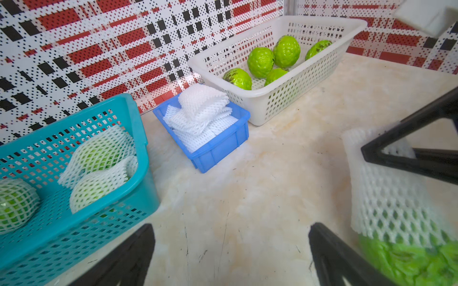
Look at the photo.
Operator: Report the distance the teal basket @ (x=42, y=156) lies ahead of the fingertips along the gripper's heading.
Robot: around 20.6 cm
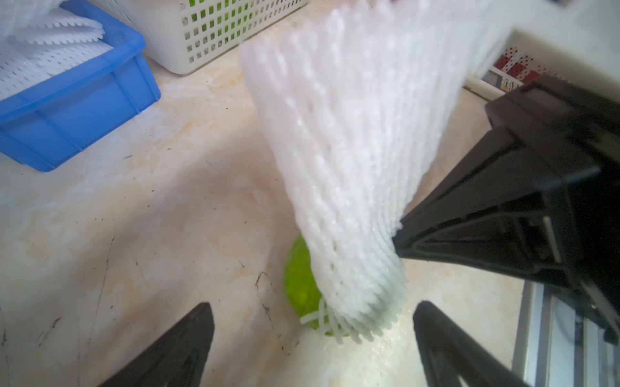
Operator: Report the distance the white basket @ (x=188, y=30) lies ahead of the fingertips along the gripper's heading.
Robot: around 19.1 cm
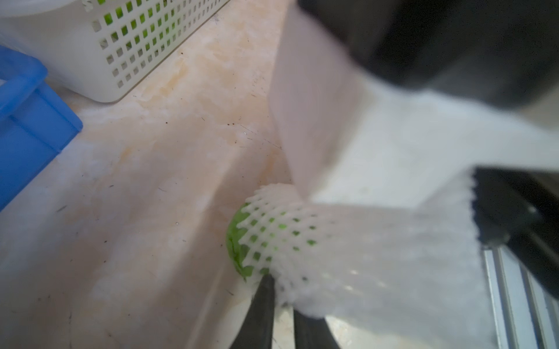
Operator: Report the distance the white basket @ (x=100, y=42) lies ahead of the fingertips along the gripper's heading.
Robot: around 11.4 cm
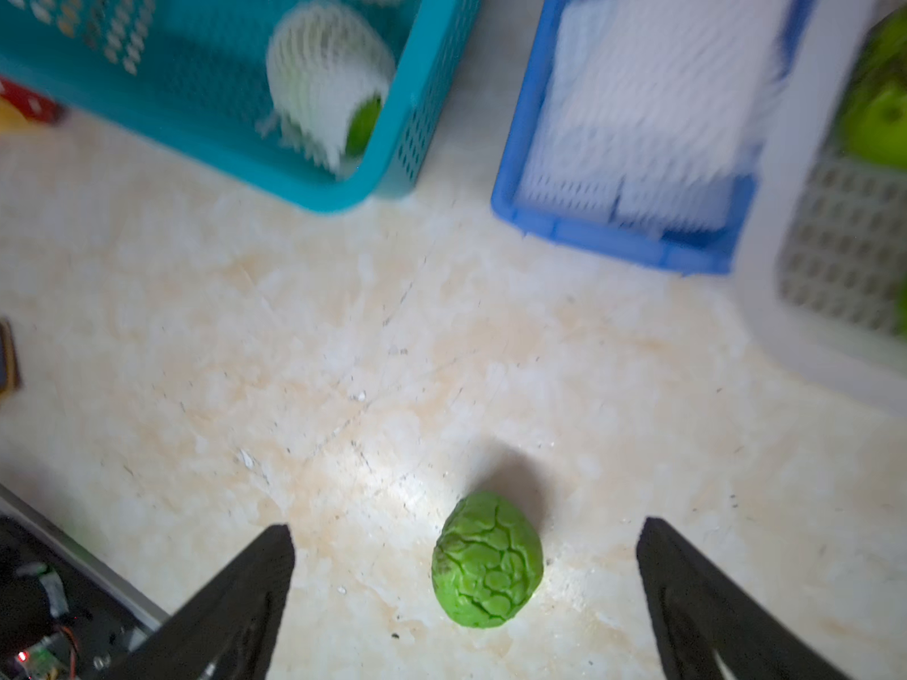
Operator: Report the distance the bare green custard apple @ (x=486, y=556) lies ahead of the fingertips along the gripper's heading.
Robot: around 7.5 cm
